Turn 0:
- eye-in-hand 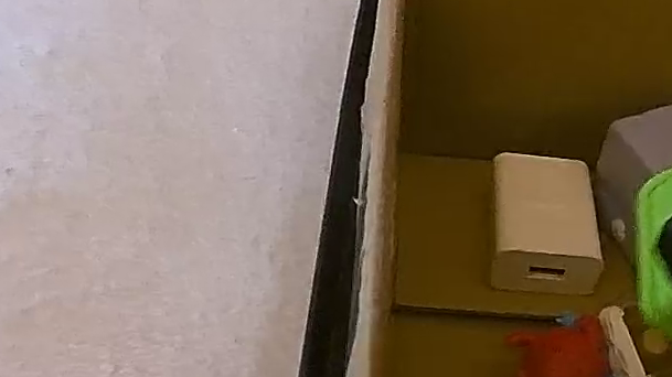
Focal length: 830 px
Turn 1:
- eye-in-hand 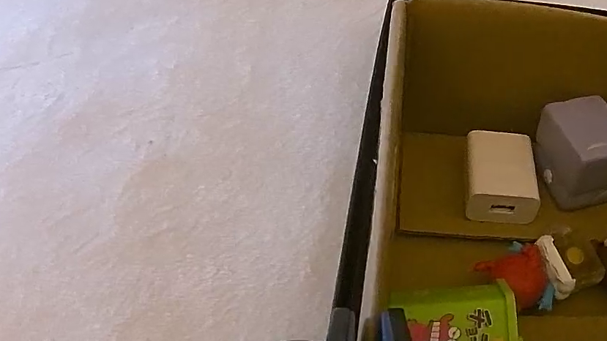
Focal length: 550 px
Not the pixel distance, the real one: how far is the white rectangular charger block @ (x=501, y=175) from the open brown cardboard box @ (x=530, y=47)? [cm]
6.8 cm
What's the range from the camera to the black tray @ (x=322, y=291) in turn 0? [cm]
27.8 cm
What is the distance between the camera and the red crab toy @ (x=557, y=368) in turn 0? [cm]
25.3 cm
